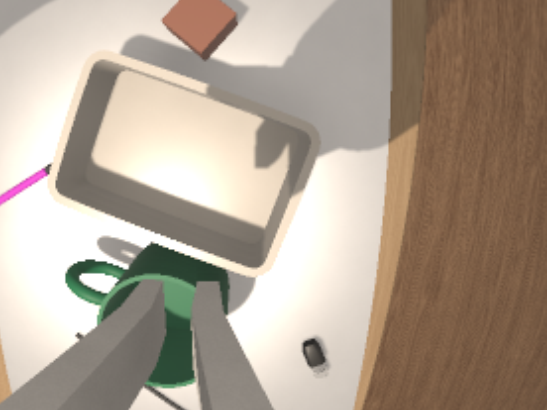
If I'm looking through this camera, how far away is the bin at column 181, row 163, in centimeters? The bin at column 181, row 163 sits about 30.7 cm away.
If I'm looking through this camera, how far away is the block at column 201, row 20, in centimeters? The block at column 201, row 20 sits about 25.7 cm away.
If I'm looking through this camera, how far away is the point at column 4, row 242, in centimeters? The point at column 4, row 242 sits about 31.1 cm away.
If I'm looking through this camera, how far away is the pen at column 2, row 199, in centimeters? The pen at column 2, row 199 sits about 29.7 cm away.
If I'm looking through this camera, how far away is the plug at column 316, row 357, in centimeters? The plug at column 316, row 357 sits about 33.3 cm away.
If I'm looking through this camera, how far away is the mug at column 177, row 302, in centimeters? The mug at column 177, row 302 sits about 32.6 cm away.
